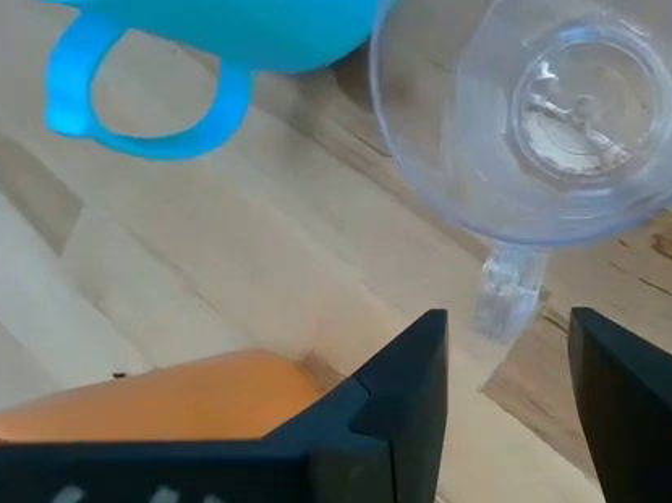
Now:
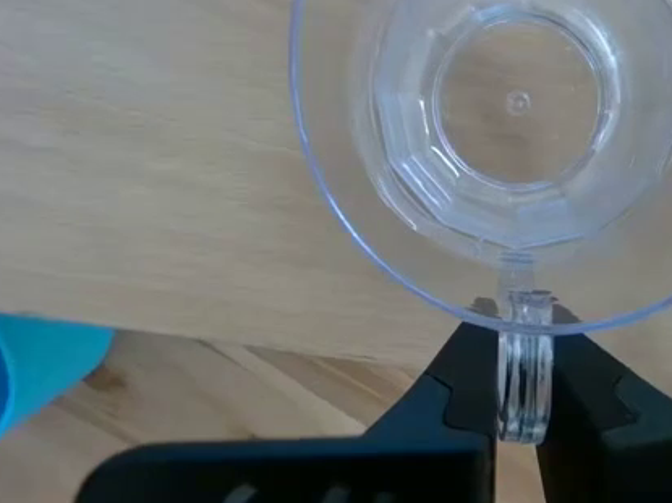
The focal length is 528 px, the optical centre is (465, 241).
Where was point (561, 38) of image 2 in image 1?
out of view
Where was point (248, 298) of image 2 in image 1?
out of view
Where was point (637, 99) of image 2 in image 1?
out of view
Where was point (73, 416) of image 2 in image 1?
[327, 153]
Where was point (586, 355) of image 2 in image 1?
on the gripper
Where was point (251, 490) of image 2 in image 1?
on the gripper
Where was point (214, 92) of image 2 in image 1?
out of view
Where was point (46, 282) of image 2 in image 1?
out of view
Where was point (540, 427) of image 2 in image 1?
on the gripper
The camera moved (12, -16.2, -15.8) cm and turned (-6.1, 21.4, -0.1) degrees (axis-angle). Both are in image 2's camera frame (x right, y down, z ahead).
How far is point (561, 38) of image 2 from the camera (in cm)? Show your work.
Same point in image 1: out of view, so can't triangulate
Estimated depth: about 17.0 cm
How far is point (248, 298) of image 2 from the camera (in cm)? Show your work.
Same point in image 1: out of view, so can't triangulate
Estimated depth: about 16.9 cm
